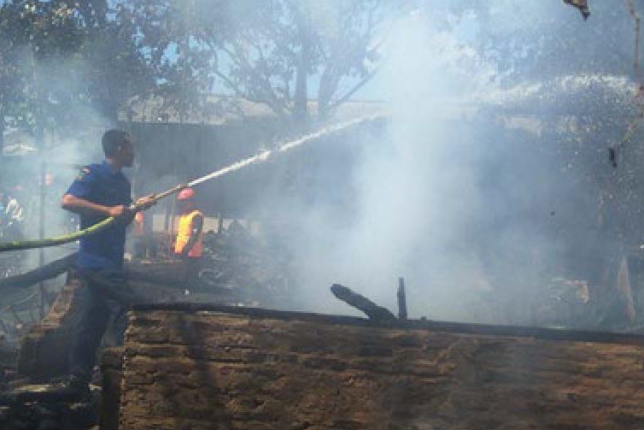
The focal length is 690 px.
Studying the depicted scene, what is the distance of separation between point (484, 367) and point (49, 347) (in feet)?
11.5

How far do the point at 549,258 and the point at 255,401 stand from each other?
11368mm

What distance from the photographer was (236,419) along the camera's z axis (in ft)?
10.4

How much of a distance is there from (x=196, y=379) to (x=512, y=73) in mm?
16972

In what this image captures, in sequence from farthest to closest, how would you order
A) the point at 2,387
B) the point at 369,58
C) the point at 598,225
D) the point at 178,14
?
the point at 369,58 > the point at 178,14 > the point at 598,225 > the point at 2,387

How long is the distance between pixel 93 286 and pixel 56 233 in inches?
591

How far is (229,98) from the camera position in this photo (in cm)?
2066

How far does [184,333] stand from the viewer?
3.17 m

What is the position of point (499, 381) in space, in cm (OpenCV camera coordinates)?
(76, 71, 304)

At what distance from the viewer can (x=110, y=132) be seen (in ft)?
17.0

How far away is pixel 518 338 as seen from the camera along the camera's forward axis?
9.94ft

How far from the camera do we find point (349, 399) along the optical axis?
3.10 metres

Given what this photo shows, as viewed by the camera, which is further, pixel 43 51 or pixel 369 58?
pixel 369 58

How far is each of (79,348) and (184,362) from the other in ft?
6.49

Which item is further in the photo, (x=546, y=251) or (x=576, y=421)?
(x=546, y=251)

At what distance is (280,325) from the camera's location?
3.13 m

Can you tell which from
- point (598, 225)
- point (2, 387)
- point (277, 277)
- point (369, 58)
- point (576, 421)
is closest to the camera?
point (576, 421)

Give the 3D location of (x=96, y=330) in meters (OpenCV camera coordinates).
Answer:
(-1.61, 0.82, 4.90)

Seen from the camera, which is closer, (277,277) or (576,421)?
(576,421)

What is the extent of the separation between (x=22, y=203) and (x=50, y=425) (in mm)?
15984

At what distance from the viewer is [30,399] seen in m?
4.48

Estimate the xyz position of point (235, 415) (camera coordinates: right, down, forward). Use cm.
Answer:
(-40, 91, 316)

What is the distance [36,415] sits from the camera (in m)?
4.21
